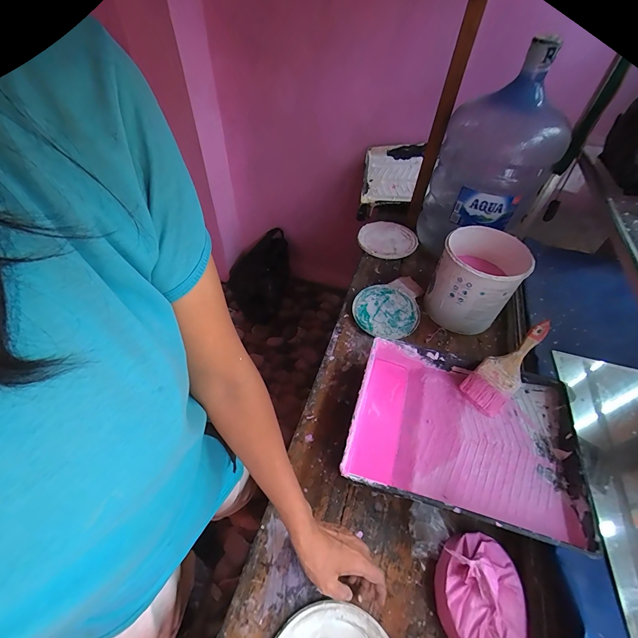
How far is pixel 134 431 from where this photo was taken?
201 mm

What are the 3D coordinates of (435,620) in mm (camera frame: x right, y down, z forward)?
(159, 413, 440)

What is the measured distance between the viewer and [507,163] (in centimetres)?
67.6

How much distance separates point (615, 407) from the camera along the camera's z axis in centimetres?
98.1

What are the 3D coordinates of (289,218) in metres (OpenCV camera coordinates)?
(-0.150, -0.505, 1.616)

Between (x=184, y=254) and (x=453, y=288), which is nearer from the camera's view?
(x=184, y=254)

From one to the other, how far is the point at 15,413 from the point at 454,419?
59.5 centimetres

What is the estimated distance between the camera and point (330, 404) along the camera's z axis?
25.21 inches

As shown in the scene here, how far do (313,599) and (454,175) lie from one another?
0.899m

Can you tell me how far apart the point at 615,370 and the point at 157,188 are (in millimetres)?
1325

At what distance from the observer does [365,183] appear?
3.864 ft

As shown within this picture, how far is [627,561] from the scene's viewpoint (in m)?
0.718

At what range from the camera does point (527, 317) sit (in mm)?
744

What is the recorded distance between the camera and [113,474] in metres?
0.200

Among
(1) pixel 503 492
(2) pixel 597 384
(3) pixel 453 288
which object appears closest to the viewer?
(1) pixel 503 492

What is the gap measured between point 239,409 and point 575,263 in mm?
998

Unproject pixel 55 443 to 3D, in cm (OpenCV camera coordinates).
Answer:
(-14.0, 6.6, 17.1)

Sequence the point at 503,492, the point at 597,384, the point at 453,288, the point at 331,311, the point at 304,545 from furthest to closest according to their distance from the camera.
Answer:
the point at 331,311, the point at 597,384, the point at 453,288, the point at 503,492, the point at 304,545

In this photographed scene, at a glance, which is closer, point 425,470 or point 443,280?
point 425,470

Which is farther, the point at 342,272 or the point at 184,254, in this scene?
the point at 342,272

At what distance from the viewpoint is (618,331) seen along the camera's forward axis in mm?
687

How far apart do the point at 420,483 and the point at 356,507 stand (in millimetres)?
110

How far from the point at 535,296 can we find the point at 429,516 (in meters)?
0.628
